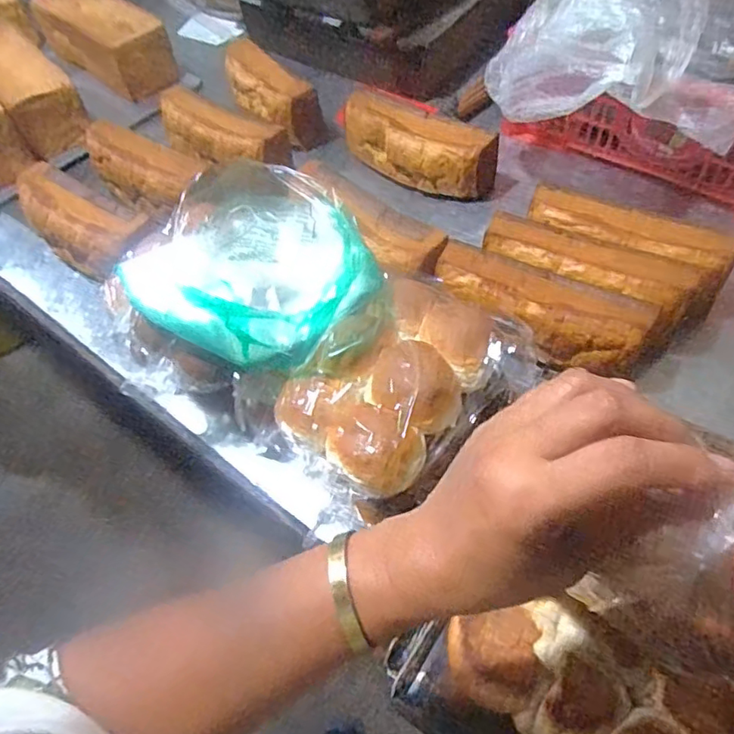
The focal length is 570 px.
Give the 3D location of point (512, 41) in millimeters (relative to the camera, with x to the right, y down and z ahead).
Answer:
(171, -381, 664)

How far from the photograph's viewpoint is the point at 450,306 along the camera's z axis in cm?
48.5

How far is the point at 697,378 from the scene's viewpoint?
0.58 m

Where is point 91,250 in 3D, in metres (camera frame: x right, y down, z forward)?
(-0.322, -0.137, 0.666)

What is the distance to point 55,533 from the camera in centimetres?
156.3

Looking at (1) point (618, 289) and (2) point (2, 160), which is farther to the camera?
(2) point (2, 160)

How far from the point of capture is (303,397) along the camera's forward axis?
442mm

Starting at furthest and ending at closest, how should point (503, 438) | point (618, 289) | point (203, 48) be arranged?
point (203, 48) → point (618, 289) → point (503, 438)

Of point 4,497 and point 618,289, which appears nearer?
point 618,289

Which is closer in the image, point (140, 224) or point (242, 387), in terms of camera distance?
point (242, 387)

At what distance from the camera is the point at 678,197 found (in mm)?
729

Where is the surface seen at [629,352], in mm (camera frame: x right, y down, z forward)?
(245, -14, 528)

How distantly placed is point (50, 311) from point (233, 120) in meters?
0.34

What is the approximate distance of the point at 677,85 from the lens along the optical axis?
24.32 inches

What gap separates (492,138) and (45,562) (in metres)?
1.56

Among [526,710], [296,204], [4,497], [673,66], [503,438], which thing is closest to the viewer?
[503,438]

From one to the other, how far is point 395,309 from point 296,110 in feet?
1.53

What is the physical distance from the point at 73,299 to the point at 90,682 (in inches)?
21.60

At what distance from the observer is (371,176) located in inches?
31.30

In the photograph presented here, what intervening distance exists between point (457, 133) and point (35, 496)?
145.0 cm

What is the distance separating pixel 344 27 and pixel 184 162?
0.35 metres

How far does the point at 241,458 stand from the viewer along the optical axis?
0.57m

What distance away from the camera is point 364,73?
2.952 feet
